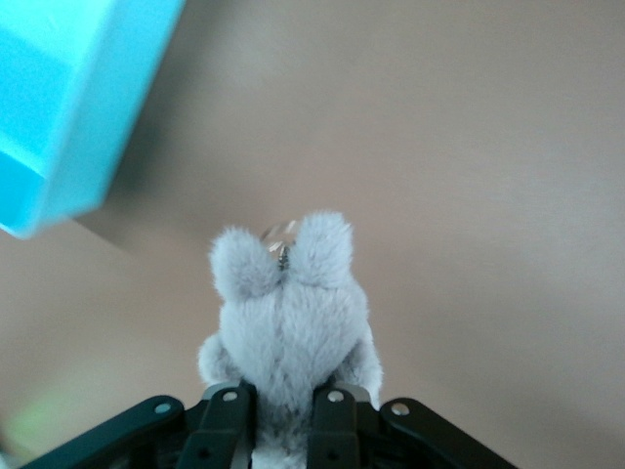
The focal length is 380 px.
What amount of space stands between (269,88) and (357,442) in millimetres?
343

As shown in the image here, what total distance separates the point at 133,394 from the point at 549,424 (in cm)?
49.4

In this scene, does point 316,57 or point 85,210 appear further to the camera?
point 85,210

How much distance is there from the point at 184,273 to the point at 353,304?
327 millimetres

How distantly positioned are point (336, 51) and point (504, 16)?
0.492ft

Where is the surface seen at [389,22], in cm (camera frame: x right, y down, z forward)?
(6.7, -19.6, 34.2)

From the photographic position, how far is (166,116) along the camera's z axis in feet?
1.260

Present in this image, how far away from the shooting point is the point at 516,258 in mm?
379

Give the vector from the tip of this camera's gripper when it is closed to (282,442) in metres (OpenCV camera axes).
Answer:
(-0.001, 0.006, -0.038)

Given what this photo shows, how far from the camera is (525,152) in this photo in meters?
0.355

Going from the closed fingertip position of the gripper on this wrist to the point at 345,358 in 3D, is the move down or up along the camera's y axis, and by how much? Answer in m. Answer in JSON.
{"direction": "up", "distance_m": 0.018}

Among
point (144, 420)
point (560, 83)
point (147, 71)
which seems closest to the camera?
point (144, 420)

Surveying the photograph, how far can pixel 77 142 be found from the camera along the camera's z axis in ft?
1.077

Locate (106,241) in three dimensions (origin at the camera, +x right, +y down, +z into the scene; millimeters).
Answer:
(-236, 3, 426)

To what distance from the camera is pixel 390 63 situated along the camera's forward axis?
1.147 ft

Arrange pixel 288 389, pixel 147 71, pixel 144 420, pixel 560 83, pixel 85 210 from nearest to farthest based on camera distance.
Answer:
1. pixel 144 420
2. pixel 288 389
3. pixel 560 83
4. pixel 147 71
5. pixel 85 210

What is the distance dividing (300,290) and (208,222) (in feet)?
0.962

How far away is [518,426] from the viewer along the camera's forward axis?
424 mm

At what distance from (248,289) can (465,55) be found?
319 millimetres

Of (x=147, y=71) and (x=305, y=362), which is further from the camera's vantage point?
(x=147, y=71)

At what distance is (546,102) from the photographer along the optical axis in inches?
13.48

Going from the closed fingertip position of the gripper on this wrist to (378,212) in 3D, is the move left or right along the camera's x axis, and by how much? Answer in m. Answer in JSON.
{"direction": "right", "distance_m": 0.074}

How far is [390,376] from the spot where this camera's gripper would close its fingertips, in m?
0.294

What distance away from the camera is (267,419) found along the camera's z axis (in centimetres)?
12.8

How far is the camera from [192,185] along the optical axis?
0.399 m

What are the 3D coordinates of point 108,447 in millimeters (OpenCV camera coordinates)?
(-51, 52, 93)

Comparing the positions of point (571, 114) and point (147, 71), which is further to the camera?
point (147, 71)
